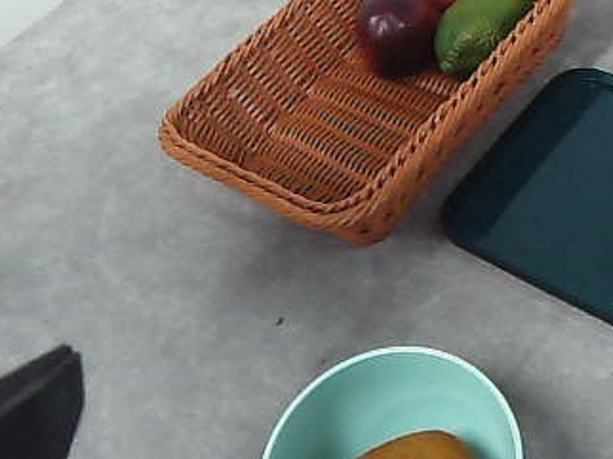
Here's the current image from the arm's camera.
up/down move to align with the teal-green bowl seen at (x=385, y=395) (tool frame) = 0.19 metres down
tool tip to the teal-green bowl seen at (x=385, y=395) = 0.32 metres
